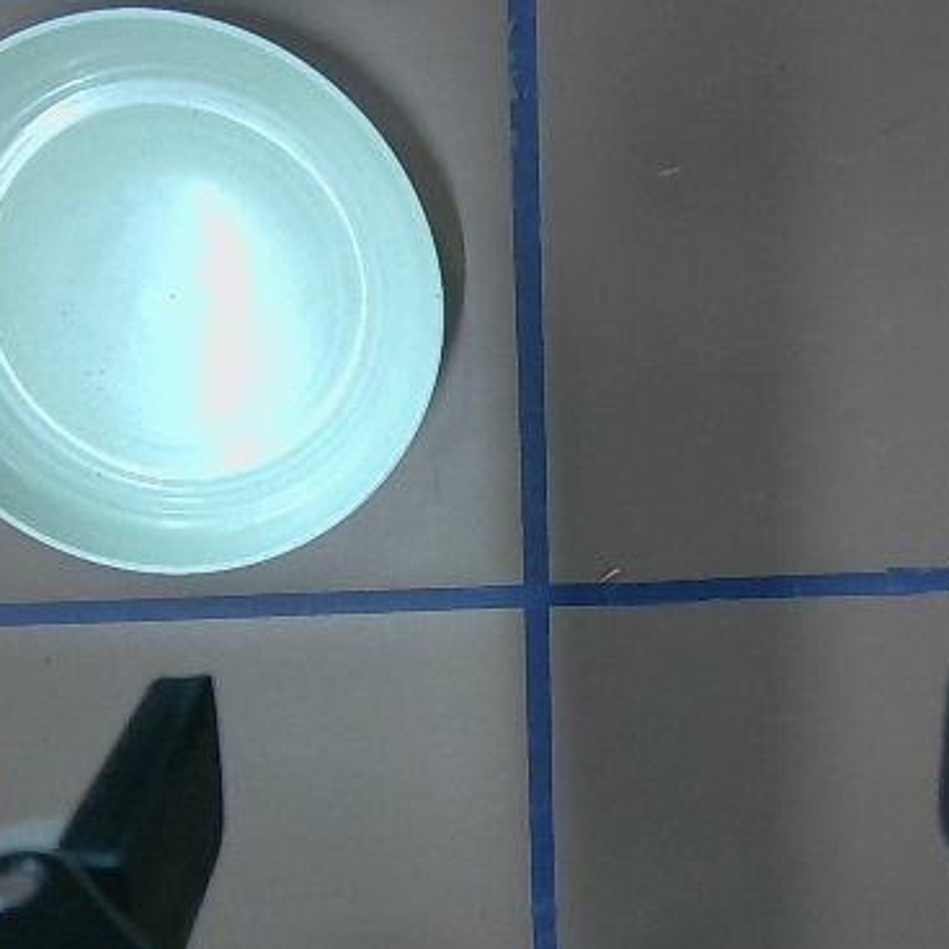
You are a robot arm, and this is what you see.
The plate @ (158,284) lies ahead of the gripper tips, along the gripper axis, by 11.1in.
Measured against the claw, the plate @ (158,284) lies left.
